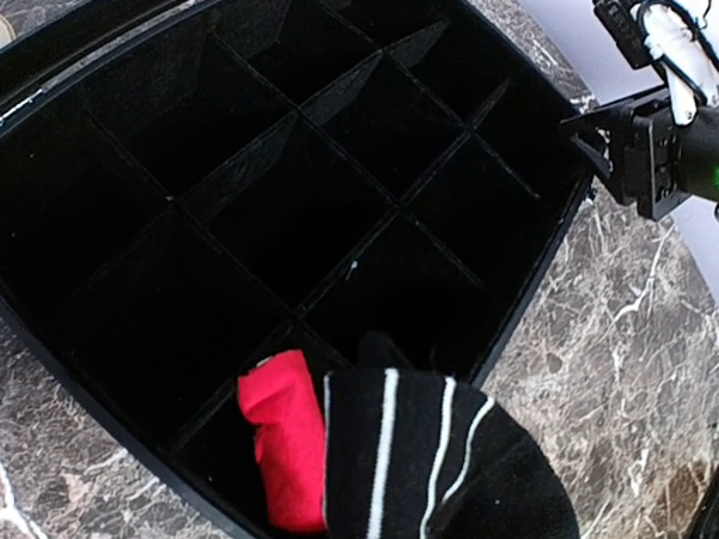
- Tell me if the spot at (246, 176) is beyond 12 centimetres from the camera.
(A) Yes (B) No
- A
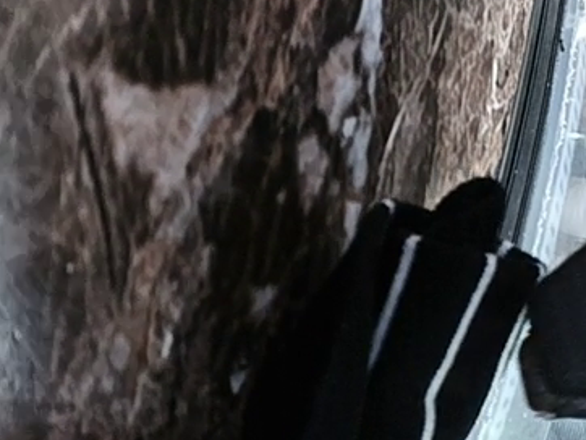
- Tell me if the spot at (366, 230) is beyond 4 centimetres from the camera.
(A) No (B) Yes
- B
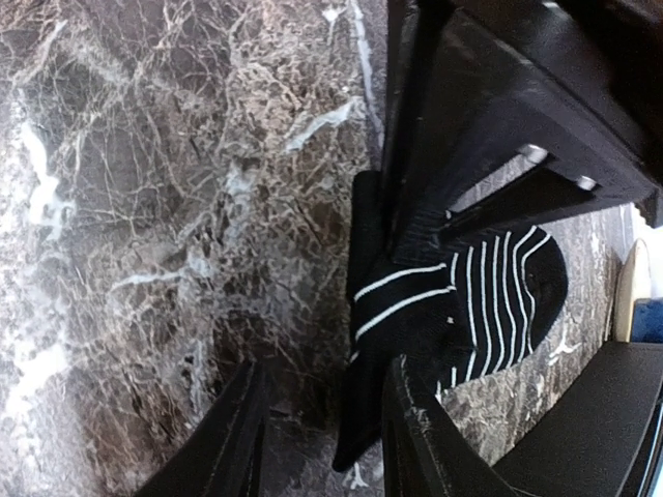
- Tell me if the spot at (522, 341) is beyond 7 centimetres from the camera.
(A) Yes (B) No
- A
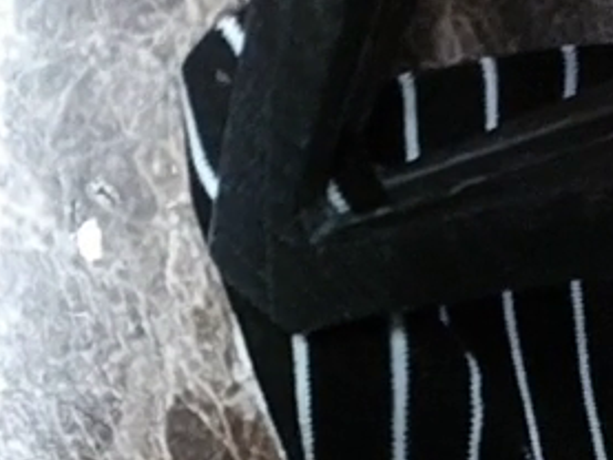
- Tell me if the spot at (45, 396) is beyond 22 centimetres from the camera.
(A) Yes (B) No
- B
